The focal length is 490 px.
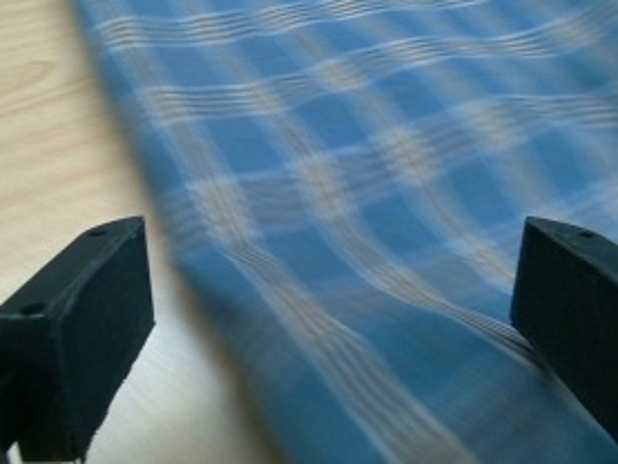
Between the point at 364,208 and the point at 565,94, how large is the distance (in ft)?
0.390

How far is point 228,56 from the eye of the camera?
7.58 inches

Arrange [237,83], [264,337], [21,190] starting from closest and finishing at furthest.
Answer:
[264,337] < [21,190] < [237,83]

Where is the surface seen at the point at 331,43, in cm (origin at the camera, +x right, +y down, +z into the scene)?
(0.9, -8.2, 20.8)

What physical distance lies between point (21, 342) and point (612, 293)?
0.274 ft

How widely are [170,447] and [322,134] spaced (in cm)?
11.4

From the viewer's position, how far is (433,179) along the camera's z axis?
17.1 centimetres

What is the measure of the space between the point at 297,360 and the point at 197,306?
0.047 metres

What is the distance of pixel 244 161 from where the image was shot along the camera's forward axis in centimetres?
16.5

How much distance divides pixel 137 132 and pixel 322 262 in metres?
0.082

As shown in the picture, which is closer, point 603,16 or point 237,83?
point 237,83

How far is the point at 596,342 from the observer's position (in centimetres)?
7.7

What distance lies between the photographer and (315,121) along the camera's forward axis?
0.182m

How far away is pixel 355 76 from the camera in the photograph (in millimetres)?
198

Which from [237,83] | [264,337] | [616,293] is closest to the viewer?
[616,293]

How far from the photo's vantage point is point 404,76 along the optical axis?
20.1cm

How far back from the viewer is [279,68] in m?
0.195

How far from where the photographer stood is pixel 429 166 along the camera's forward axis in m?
0.173

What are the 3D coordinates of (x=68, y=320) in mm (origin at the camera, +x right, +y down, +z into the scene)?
(-33, 12, 65)

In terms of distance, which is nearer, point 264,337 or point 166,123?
point 264,337

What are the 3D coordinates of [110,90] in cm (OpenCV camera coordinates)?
(-7.7, -5.5, 18.2)

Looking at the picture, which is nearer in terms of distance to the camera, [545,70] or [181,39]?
[181,39]

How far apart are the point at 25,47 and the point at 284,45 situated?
108 mm
